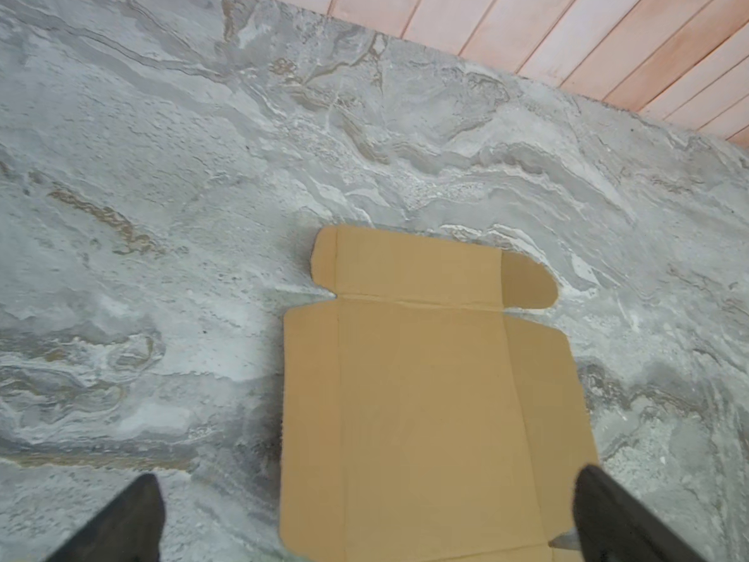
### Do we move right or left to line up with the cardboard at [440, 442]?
right

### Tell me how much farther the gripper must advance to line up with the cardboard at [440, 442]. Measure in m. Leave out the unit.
0.136

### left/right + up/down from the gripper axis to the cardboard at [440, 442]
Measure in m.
right by 0.048, then down by 0.150

